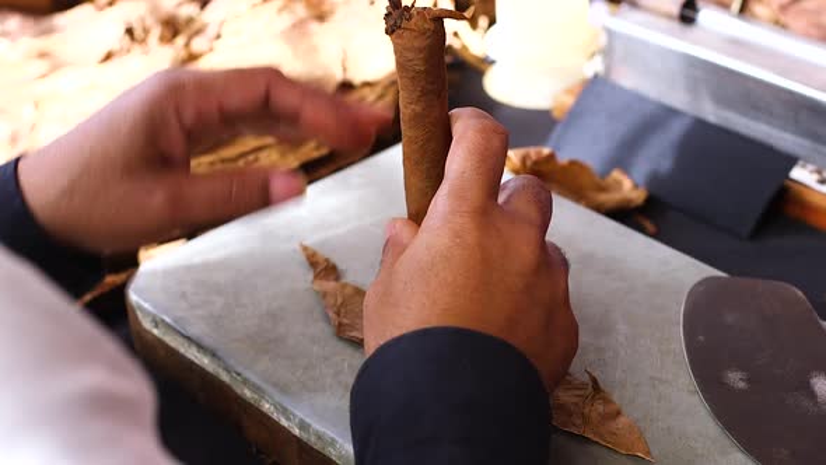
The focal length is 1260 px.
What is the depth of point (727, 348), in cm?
64.5
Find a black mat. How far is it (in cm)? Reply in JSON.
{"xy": [674, 157], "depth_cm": 85.9}
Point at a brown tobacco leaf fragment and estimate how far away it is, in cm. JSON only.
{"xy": [578, 179], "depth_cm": 84.0}
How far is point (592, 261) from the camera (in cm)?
71.4
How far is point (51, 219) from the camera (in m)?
0.584
